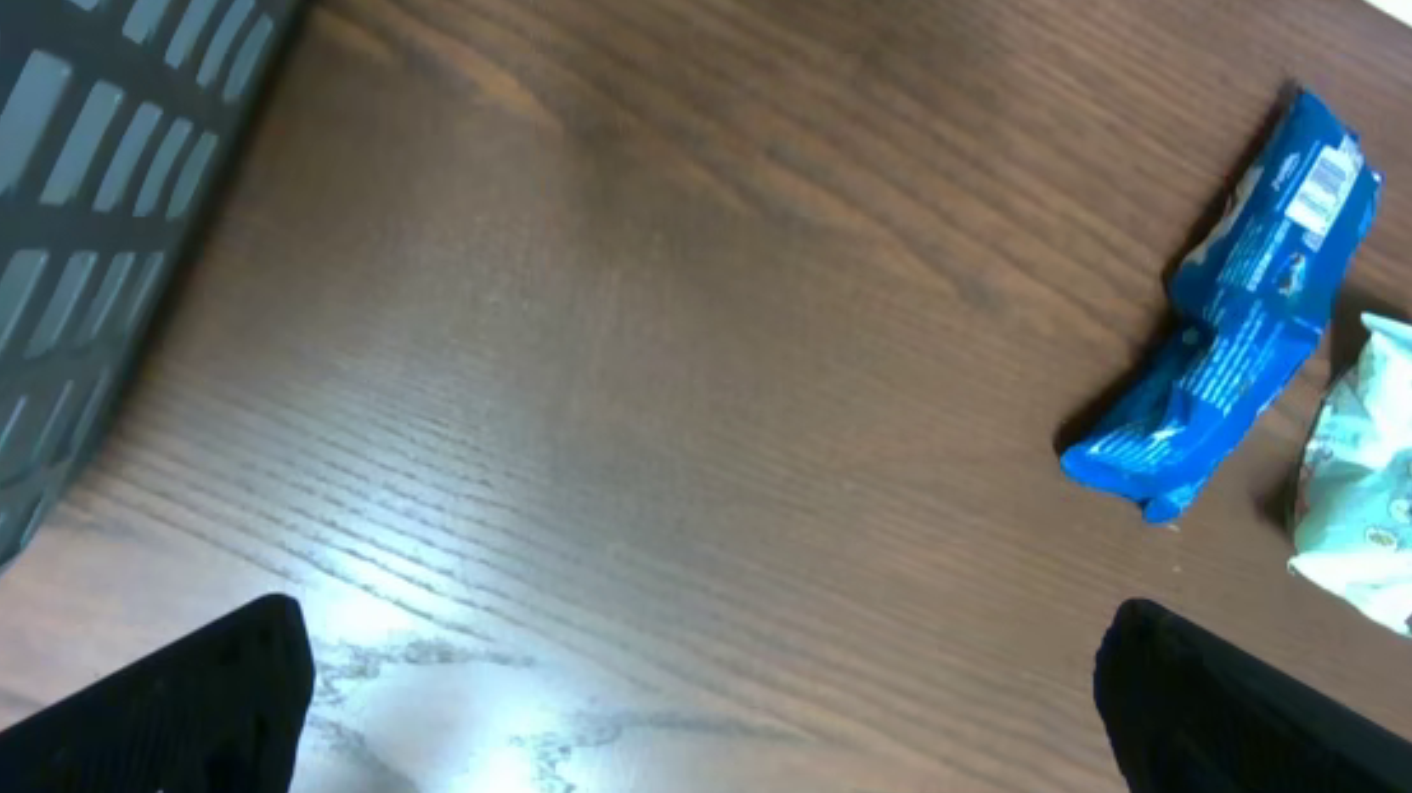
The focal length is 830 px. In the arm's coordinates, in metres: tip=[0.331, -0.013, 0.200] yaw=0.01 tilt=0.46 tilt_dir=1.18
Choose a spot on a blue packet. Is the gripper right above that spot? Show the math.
Blue packet: pixel (1257, 281)
Where the gripper would land: (585, 426)
Error right in the picture ≈ 0.239 m
Error up in the picture ≈ 0.055 m
Picture right, in the arm's axes = (cos(yaw), sin(yaw)) = (cos(0.01), sin(0.01)) = (1.000, 0.010)
Picture up, in the arm's axes = (-sin(yaw), cos(yaw)) = (-0.010, 1.000)
Move = error right × picture right + error up × picture up = 0.239 × (1.000, 0.010) + 0.055 × (-0.010, 1.000) = (0.238, 0.057) m
Goal = tip + move = (0.331, -0.013) + (0.238, 0.057) = (0.569, 0.044) m
Length of the move = √(0.238² + 0.057²) = 0.245 m
Lined up (within 0.02 m)? 0.245 ≥ 0.02, so no
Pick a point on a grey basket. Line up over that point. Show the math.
Grey basket: pixel (90, 6)
Where the gripper would land: (585, 426)
Error right in the picture ≈ -0.106 m
Error up in the picture ≈ 0.099 m
Picture right, in the arm's axes = (cos(yaw), sin(yaw)) = (cos(0.01), sin(0.01)) = (1.000, 0.010)
Picture up, in the arm's axes = (-sin(yaw), cos(yaw)) = (-0.010, 1.000)
Move = error right × picture right + error up × picture up = -0.106 × (1.000, 0.010) + 0.099 × (-0.010, 1.000) = (-0.107, 0.098) m
Goal = tip + move = (0.331, -0.013) + (-0.107, 0.098) = (0.224, 0.085) m
Length of the move = √((-0.107)² + 0.098²) = 0.145 m
Lined up before moving (within 0.02 m)? 0.145 ≥ 0.02, so no
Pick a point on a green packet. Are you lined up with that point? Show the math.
Green packet: pixel (1410, 421)
Where the gripper would land: (585, 426)
Error right in the picture ≈ 0.317 m
Error up in the picture ≈ 0.002 m
Picture right, in the arm's axes = (cos(yaw), sin(yaw)) = (cos(0.01), sin(0.01)) = (1.000, 0.010)
Picture up, in the arm's axes = (-sin(yaw), cos(yaw)) = (-0.010, 1.000)
Move = error right × picture right + error up × picture up = 0.317 × (1.000, 0.010) + 0.002 × (-0.010, 1.000) = (0.317, 0.005) m
Goal = tip + move = (0.331, -0.013) + (0.317, 0.005) = (0.648, -0.008) m
Length of the move = √(0.317² + 0.005²) = 0.317 m
Lined up (within 0.02 m)? 0.317 ≥ 0.02, so no
